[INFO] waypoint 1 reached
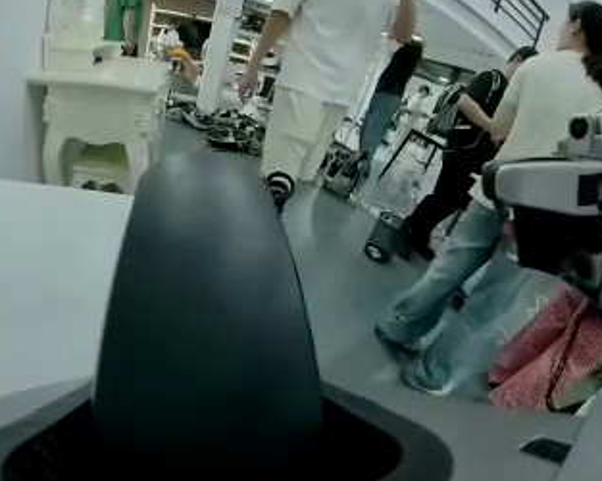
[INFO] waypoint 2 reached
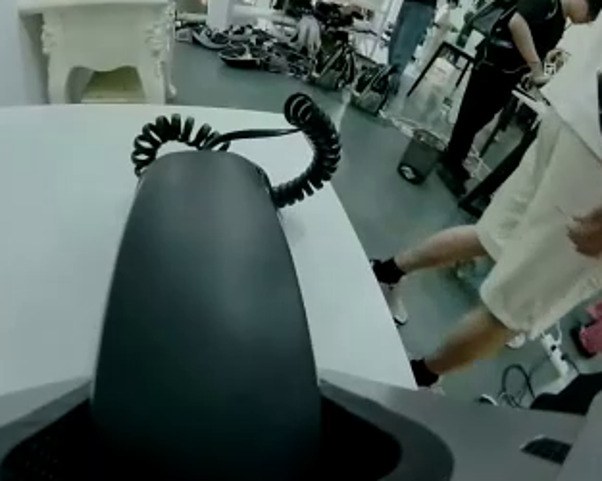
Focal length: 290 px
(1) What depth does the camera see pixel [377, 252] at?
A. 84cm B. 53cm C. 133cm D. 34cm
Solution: C
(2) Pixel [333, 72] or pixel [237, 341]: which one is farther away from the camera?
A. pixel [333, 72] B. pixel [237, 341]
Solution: A
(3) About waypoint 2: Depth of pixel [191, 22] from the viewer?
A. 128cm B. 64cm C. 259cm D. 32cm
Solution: C
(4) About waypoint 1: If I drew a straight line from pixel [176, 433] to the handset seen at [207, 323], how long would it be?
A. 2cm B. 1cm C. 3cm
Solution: C
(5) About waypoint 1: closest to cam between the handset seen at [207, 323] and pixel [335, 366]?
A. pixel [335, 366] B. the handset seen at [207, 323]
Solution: B
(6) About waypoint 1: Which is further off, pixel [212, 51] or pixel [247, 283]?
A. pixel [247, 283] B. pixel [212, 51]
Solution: B
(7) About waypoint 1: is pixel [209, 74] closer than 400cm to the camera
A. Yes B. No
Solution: A
